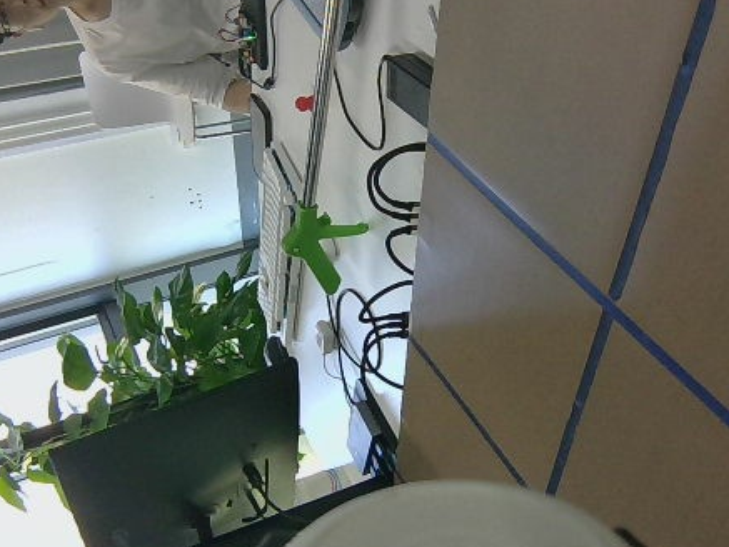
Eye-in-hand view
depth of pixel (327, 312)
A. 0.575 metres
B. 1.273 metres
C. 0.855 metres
B
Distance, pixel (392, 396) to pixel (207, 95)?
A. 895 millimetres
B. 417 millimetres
A
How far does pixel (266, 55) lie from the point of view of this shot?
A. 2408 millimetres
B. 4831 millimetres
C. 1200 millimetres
C
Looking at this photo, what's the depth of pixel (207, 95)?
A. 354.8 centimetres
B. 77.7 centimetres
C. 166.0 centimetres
C
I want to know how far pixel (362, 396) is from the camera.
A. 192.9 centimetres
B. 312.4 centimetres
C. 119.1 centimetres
C
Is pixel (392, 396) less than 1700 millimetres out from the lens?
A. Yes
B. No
A
